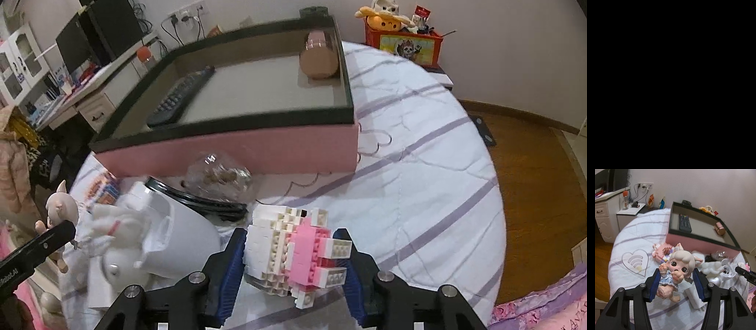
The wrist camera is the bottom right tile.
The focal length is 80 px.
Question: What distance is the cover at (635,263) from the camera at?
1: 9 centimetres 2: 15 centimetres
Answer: 2

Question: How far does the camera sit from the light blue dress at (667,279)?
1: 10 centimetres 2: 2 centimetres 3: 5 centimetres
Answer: 1

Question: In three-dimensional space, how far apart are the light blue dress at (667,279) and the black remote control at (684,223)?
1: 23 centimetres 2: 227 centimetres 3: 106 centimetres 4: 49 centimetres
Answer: 1

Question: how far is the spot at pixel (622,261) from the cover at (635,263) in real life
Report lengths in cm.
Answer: 3 centimetres.

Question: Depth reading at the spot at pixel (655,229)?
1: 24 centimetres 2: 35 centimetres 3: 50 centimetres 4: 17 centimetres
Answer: 1

